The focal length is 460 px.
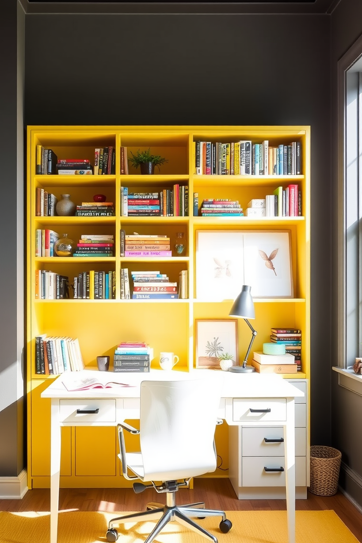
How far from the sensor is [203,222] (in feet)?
10.5

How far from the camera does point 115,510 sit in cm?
277

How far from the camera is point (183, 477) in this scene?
2279 mm

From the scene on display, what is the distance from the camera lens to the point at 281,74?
11.0ft

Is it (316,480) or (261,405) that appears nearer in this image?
(261,405)

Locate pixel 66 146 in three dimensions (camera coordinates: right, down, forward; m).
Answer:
(-0.83, -0.91, 3.35)

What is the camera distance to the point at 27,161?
10.2ft

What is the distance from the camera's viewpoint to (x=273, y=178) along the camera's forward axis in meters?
3.08

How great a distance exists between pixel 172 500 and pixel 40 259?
1679 mm

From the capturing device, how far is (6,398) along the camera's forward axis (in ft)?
9.76

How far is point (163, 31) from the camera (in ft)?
10.9

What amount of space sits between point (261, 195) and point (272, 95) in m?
0.72

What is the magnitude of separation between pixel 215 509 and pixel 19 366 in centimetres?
151

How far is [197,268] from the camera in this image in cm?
324

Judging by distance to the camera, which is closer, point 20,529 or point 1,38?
point 20,529

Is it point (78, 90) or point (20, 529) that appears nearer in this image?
point (20, 529)

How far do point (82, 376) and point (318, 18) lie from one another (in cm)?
299

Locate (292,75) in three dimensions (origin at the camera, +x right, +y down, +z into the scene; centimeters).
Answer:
(81, -142, 337)

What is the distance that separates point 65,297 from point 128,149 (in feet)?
3.76

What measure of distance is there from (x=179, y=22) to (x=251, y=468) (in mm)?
3082

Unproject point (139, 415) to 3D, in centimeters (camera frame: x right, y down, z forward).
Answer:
(-21, 73, 233)
